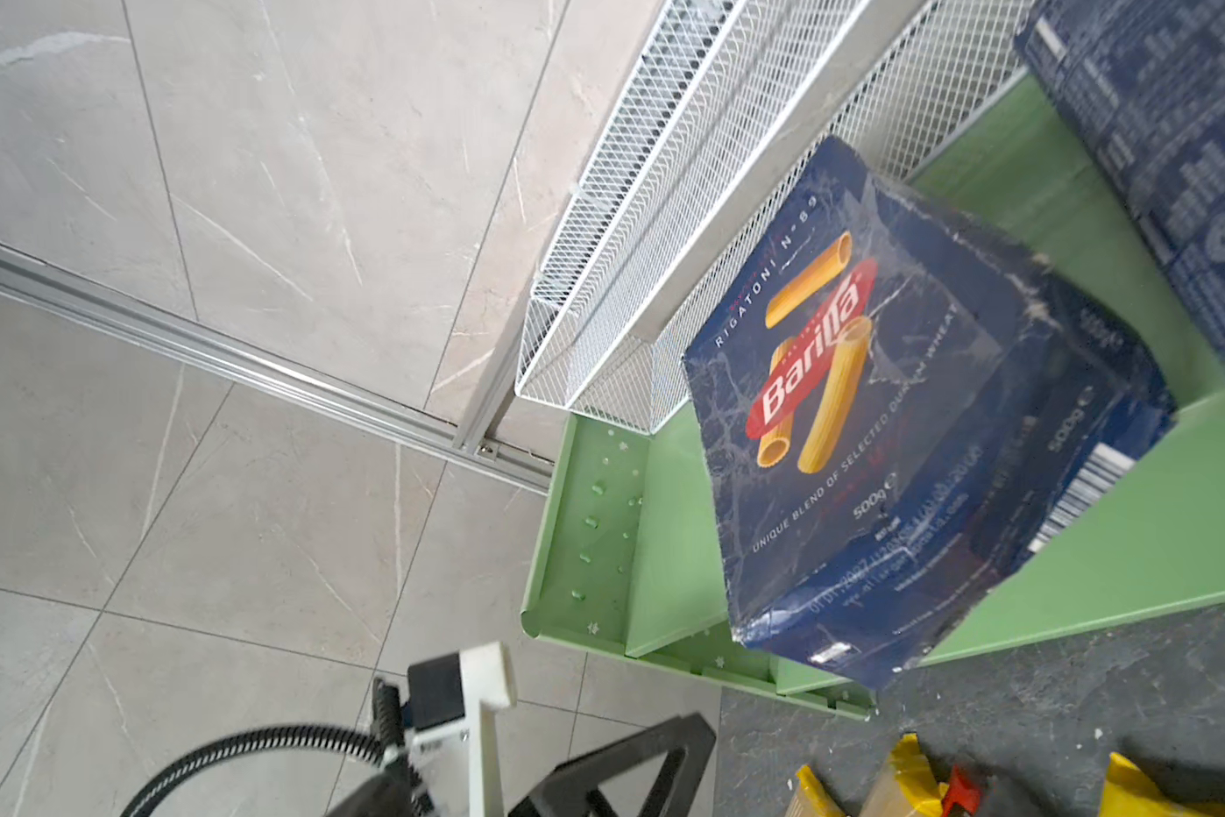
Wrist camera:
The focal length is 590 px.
[request] How far into the scene is the Barilla box at (930, 402), counting from the camera? Roughly is fine. Tell me briefly.
[reply] Somewhere near 177 mm.
[request] How wide is the Barilla box at (930, 402), so I know how far to open the claw? Roughly is fine. Tell me briefly.
[reply] Something like 139 mm.
